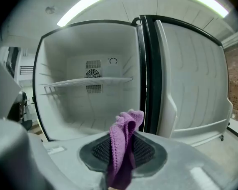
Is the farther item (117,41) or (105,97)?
(105,97)

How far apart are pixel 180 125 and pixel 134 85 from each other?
183 millimetres

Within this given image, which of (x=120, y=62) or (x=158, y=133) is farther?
(x=120, y=62)

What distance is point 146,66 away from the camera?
143 millimetres

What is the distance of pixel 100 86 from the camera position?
0.367m

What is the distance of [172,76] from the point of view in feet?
0.364

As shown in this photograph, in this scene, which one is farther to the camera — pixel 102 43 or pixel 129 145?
pixel 102 43

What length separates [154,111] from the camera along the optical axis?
13.5 centimetres

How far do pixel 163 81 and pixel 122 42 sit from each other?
0.265m

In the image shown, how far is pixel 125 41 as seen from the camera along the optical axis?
0.775 feet

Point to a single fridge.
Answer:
[91,88]

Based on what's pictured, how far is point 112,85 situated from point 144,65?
0.242 m

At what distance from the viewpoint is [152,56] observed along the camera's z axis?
0.405 feet

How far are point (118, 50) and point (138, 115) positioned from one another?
36.2cm

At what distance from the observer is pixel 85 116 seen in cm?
35.4

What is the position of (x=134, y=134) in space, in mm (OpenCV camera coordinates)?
(21, 57, 78)

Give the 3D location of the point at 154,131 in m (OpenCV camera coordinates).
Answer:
(0.095, 0.099, 0.138)

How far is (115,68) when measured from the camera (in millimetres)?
364
